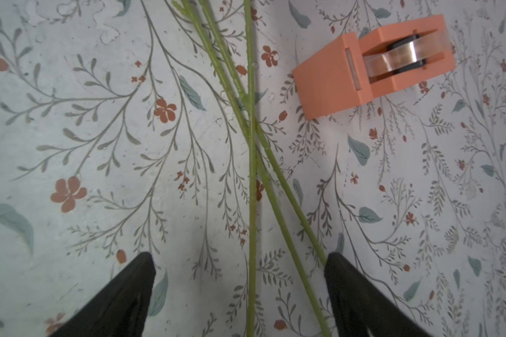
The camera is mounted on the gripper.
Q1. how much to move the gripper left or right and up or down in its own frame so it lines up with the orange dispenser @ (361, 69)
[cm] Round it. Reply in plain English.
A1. To center the orange dispenser @ (361, 69) on the tool axis, the gripper moves 8 centimetres right and 7 centimetres up.

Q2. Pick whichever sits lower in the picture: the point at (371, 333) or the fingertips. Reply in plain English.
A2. The point at (371, 333) is lower in the picture.

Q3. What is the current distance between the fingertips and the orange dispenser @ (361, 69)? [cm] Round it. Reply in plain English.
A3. The separation between the fingertips and the orange dispenser @ (361, 69) measures 13 centimetres.

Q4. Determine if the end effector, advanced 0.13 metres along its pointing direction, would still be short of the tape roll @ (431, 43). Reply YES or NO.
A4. NO

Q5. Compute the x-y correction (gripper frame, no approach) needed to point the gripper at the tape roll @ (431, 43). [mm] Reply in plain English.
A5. The in-plane displacement from the gripper axis to the tape roll @ (431, 43) amounts to 129 millimetres right and 84 millimetres up.

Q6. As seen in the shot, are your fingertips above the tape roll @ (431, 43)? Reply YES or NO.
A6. NO.

